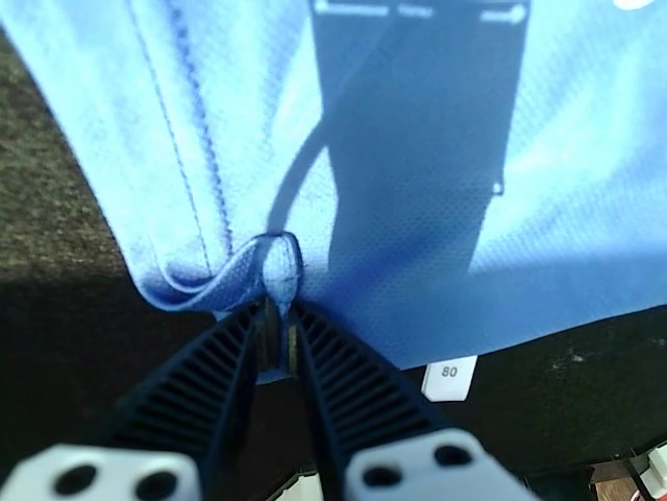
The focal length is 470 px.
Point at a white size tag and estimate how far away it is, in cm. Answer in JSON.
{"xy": [449, 376], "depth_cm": 16.9}
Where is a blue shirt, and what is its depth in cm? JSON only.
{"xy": [417, 157], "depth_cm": 11.3}
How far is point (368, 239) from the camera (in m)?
0.123
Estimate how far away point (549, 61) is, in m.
0.105
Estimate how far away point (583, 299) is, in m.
0.146
